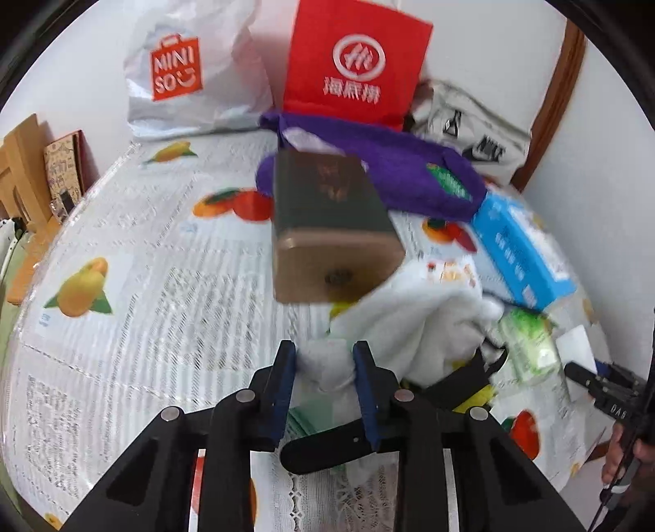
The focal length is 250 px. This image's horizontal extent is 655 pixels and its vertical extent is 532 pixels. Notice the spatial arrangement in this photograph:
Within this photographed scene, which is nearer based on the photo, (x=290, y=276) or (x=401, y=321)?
(x=401, y=321)

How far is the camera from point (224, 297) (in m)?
0.169

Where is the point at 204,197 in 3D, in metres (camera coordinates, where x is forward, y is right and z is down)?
(0.229, -0.123, -0.090)

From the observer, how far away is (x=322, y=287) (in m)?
0.166

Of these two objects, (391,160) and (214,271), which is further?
(391,160)

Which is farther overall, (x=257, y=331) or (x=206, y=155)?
(x=206, y=155)

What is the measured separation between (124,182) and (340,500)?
0.387 m

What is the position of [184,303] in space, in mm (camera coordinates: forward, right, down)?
(159, -98, 13)

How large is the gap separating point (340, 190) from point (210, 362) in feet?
0.468

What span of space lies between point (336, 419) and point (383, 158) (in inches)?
14.47

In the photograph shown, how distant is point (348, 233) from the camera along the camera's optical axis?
0.141 meters

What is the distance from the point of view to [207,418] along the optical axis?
70 millimetres

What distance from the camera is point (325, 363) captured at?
0.117m

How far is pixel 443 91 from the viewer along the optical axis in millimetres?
337

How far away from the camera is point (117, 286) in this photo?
0.152 meters

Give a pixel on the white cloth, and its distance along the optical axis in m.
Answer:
(409, 323), 0.130 m

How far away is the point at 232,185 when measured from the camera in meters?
0.248

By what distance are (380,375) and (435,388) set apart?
0.052 metres
